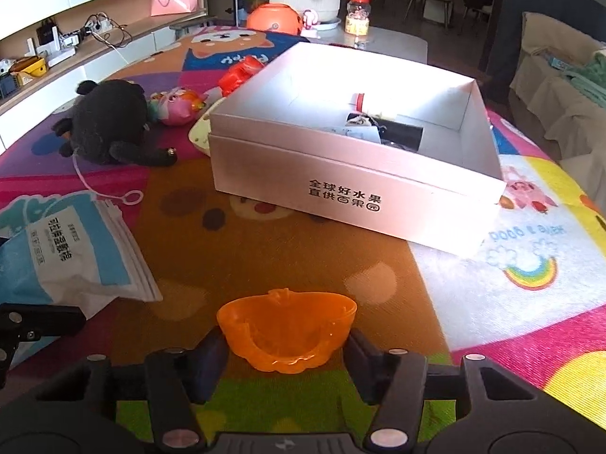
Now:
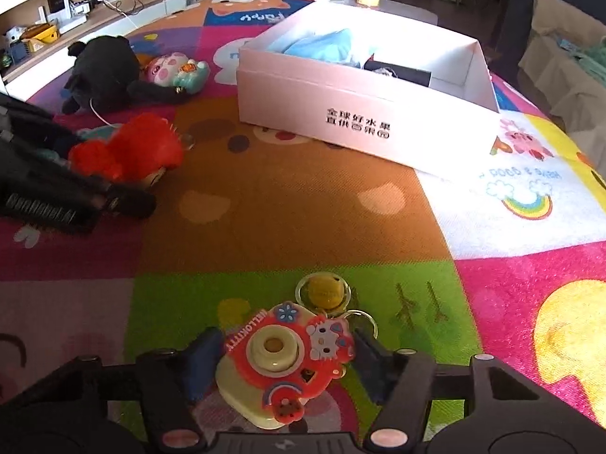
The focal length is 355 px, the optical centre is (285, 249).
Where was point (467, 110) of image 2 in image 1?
[468, 180]
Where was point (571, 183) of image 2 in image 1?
[576, 237]
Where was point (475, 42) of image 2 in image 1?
[471, 81]
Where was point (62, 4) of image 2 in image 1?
[51, 36]
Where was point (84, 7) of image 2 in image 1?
[73, 39]
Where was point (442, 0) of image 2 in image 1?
[431, 23]
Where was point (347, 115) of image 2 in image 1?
[332, 187]
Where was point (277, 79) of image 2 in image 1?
[253, 147]
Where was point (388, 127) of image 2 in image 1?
[378, 200]
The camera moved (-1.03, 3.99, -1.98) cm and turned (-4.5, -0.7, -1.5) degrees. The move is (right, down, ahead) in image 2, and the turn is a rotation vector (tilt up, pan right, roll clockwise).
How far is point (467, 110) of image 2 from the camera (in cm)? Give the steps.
Match in image 1: (468, 180)
Lens distortion: too large to triangulate
Estimated depth ≈ 19.9 cm
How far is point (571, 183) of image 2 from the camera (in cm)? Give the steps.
Match in image 1: (576, 237)
Lens distortion: too large to triangulate
Estimated depth ≈ 24.7 cm
